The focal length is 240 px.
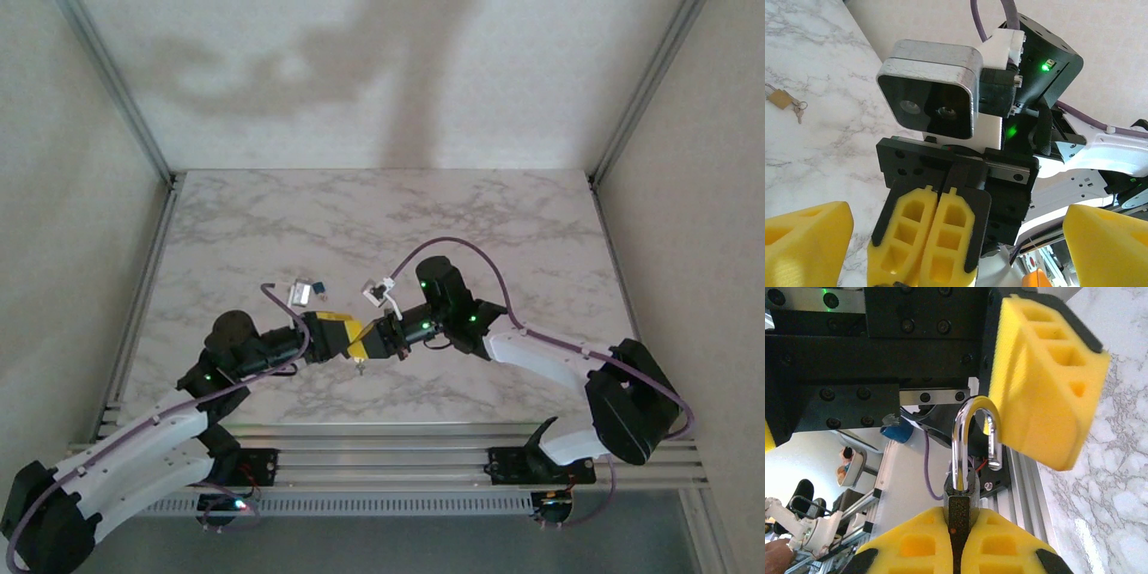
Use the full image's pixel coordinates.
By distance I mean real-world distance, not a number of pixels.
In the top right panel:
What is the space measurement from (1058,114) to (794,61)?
0.448 m

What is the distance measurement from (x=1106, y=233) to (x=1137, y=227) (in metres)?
0.012

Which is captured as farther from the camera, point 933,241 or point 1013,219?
point 1013,219

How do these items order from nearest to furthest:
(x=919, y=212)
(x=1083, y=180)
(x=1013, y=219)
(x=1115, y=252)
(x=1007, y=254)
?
1. (x=1115, y=252)
2. (x=919, y=212)
3. (x=1013, y=219)
4. (x=1083, y=180)
5. (x=1007, y=254)

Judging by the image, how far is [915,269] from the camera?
10.5 cm

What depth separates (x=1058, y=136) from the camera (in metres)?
0.237

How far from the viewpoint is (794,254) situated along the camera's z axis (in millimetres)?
64

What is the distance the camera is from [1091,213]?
8.0 centimetres

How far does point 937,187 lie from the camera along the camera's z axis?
12.6 cm

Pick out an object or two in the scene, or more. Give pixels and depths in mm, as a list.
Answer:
- marble table (819, 54): 487 mm
- brass mini padlock (780, 99): 343 mm

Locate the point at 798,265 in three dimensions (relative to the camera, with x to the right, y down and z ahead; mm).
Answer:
(-45, 35, 66)

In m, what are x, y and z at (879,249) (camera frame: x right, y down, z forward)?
(-0.036, 0.050, 0.109)

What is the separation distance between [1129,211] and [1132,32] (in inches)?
19.43

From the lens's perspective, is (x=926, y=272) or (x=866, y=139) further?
(x=866, y=139)

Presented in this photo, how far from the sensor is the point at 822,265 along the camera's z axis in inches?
3.02

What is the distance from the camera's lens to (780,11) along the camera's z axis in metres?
0.457

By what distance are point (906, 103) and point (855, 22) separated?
0.759 metres

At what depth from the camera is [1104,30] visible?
0.619 metres
